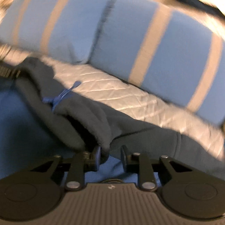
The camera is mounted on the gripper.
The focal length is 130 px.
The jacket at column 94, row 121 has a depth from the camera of 15.0cm.
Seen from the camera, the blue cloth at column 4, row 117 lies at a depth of 17.6cm.
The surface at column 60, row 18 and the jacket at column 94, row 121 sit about 41.6cm from each other.
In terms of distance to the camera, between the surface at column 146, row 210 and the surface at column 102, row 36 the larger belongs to the surface at column 102, row 36.
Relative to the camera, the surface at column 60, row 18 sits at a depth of 33.4cm.
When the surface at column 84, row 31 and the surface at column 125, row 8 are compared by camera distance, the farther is the surface at column 84, row 31.
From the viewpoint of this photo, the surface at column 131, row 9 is 30.2cm away.
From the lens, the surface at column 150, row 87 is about 38.4cm away.
